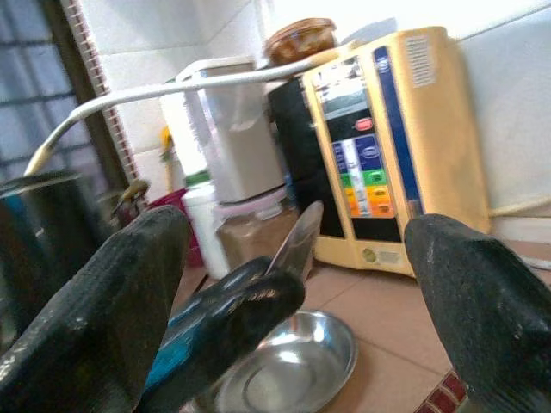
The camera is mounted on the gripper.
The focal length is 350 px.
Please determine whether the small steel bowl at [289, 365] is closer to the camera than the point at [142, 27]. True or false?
True
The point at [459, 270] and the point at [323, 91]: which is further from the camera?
The point at [323, 91] is further away.
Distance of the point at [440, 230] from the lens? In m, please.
Maybe 0.083 m.
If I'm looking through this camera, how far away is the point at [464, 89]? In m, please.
Roughly 0.397 m from the viewpoint.
